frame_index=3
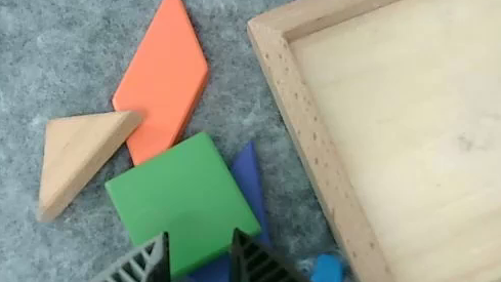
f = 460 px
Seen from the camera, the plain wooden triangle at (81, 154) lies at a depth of 0.15 meters.
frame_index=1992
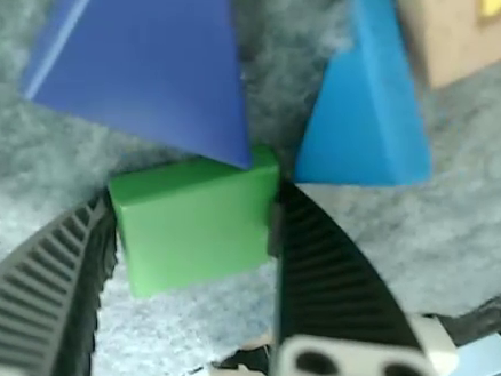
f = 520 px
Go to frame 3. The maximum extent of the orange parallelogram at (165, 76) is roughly 0.05 meters.
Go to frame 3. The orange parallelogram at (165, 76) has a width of 0.03 meters.
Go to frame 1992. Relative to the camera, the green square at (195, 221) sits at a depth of 0.11 meters.
